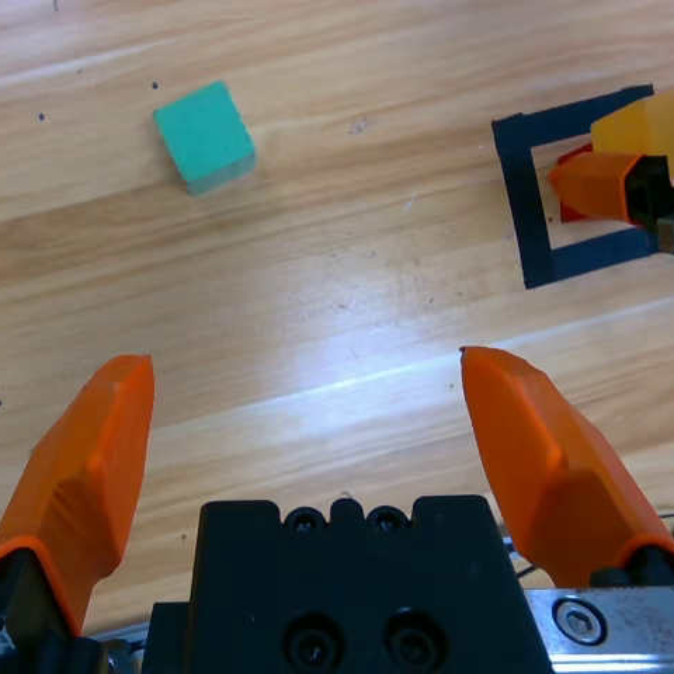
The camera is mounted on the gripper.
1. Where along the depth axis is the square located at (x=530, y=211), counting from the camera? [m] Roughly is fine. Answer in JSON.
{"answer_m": 0.33}
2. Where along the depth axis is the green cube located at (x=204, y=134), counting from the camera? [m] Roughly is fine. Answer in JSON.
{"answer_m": 0.28}
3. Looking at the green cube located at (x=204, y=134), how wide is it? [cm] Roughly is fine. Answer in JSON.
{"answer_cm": 4}
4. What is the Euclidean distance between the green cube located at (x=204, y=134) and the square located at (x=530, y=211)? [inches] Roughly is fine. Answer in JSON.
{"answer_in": 8}
